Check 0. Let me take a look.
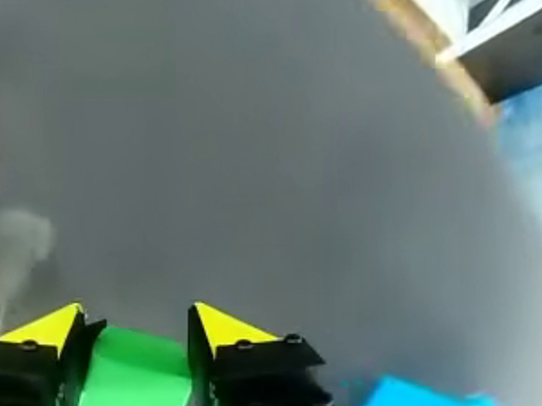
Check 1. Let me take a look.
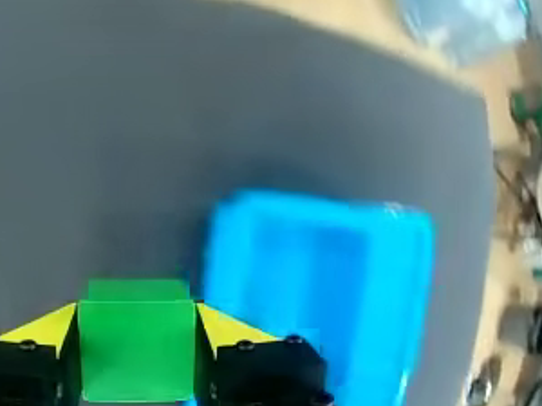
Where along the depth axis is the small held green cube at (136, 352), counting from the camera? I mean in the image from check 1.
It's about 0.115 meters away.
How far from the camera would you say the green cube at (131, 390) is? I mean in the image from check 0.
Around 0.103 meters.
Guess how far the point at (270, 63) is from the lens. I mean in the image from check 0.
Close to 0.174 meters.
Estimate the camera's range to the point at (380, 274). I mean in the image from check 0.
About 0.194 meters.
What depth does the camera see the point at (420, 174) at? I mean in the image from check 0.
The point at (420, 174) sits about 0.210 meters away.
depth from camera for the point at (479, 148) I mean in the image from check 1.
The point at (479, 148) sits about 0.428 meters away.
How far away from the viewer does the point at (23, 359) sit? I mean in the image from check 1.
I'd say 0.084 meters.
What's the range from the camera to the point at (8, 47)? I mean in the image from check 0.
I'd estimate 0.125 meters.
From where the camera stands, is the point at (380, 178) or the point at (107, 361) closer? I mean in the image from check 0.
The point at (107, 361) is nearer the lens.
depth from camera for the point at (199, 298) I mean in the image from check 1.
Around 0.274 meters.
